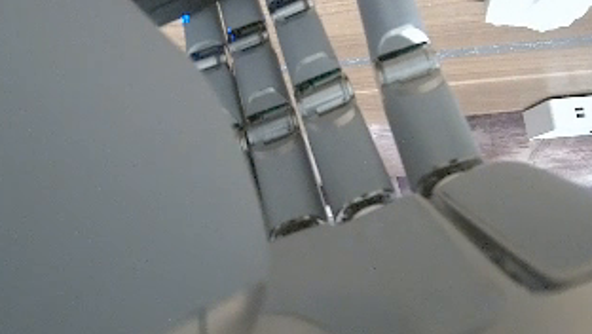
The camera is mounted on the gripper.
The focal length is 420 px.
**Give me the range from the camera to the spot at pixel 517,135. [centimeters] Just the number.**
70.9

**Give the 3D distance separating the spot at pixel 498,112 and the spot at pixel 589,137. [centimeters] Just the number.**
14.4

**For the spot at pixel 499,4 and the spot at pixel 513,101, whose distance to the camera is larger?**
spot at pixel 513,101

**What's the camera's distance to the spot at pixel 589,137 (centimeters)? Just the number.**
69.9

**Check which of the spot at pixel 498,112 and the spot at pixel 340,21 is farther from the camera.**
spot at pixel 498,112

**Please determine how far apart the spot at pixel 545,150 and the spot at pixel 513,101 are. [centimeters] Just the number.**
12.1

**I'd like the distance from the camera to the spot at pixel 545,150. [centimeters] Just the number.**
70.9

